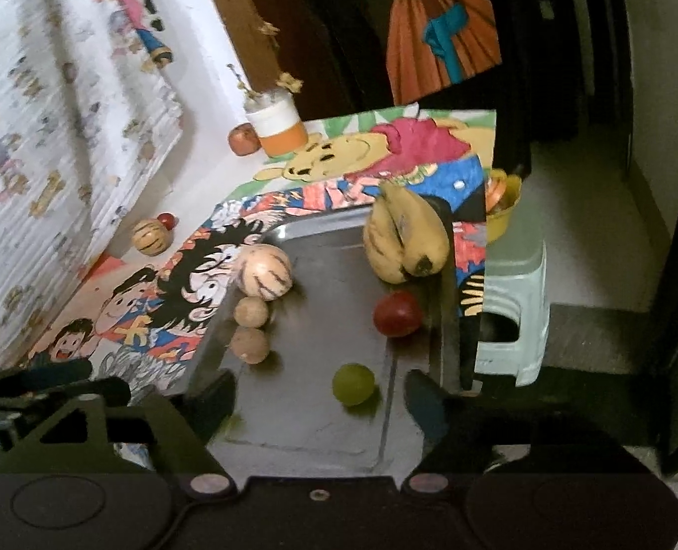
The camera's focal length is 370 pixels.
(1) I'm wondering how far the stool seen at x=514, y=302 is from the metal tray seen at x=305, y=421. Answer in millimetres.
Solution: Approximately 606 millimeters
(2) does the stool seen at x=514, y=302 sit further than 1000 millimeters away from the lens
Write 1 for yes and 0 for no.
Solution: 0
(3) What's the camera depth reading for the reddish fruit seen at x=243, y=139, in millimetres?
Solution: Approximately 661 millimeters
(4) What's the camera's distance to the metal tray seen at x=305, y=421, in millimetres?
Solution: Approximately 231 millimeters
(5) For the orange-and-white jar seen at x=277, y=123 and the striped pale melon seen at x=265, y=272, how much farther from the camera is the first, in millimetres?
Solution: Approximately 265 millimeters
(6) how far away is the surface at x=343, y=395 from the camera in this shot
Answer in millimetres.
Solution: Approximately 221 millimeters
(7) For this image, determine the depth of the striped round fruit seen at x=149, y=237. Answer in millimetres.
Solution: Approximately 462 millimeters
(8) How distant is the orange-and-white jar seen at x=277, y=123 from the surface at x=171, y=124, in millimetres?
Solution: Approximately 184 millimeters
